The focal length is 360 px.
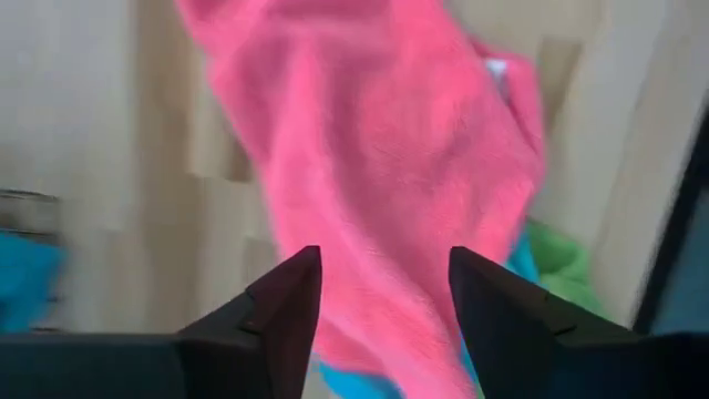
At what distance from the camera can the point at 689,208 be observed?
28.7 centimetres

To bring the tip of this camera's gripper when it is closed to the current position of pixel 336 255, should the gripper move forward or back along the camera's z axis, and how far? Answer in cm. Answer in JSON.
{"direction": "forward", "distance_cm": 12.9}

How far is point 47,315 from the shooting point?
26.2 cm

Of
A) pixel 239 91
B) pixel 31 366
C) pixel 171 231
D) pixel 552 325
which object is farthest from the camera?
pixel 171 231

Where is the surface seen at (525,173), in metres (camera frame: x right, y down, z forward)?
(0.112, -0.019, 0.237)

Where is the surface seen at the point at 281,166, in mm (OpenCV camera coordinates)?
(-49, -24, 236)

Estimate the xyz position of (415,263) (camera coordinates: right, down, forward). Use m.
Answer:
(0.040, 0.041, 0.241)

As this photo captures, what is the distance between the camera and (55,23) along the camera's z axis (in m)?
0.229

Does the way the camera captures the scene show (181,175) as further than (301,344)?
Yes

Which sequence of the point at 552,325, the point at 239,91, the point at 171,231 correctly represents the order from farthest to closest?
the point at 171,231, the point at 239,91, the point at 552,325

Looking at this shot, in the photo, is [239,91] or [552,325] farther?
[239,91]

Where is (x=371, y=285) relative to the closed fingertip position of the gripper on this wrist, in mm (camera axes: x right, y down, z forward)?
(0, 35, 127)

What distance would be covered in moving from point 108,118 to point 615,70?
1.188 ft

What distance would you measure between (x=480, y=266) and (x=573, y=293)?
0.222 metres

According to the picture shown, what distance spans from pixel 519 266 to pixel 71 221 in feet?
1.042

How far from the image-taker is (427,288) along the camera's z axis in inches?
9.39

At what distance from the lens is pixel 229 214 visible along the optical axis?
263 mm

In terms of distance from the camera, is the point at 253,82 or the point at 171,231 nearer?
the point at 253,82

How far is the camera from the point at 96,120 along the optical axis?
9.55 inches

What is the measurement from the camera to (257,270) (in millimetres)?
273

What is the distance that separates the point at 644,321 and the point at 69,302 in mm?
467

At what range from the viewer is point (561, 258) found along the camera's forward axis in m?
0.275

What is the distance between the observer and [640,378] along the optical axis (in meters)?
0.045

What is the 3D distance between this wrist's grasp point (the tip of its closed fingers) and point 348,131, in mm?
139

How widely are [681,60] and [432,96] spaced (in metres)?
0.195

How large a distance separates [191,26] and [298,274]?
218 millimetres

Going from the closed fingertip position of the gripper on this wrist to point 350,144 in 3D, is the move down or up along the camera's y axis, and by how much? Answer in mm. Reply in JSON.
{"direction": "up", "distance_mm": 57}
